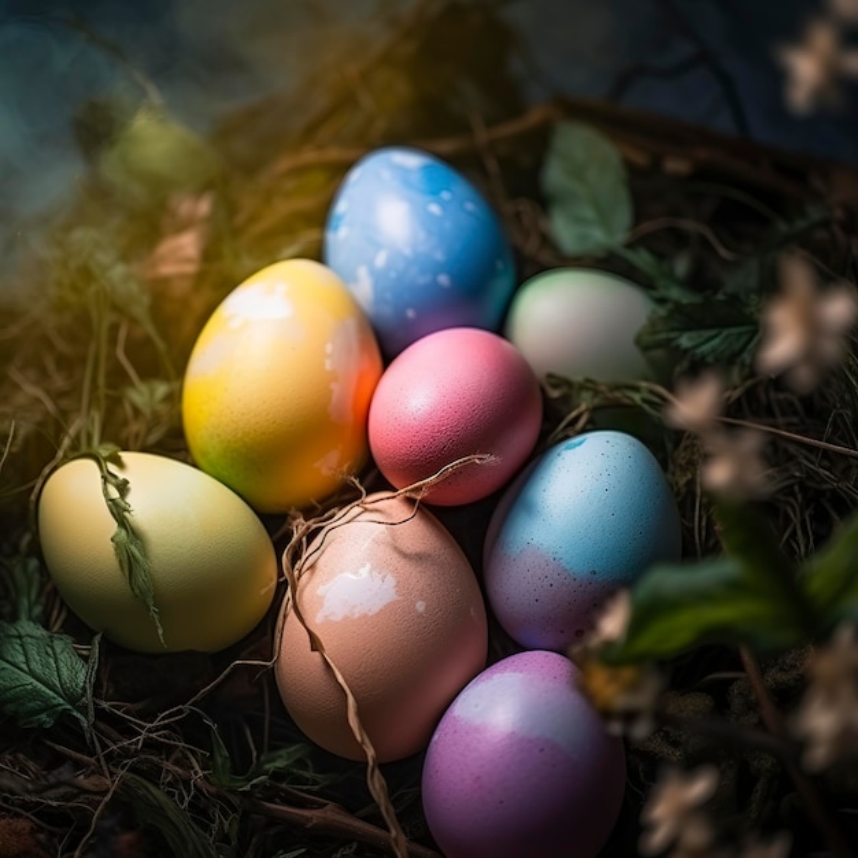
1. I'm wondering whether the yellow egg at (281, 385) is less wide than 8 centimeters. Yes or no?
Yes.
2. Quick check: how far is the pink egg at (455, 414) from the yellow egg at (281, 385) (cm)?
4.0 centimeters.
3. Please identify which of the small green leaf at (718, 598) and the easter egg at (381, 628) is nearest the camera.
The small green leaf.
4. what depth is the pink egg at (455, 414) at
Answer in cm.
32.6 centimeters.
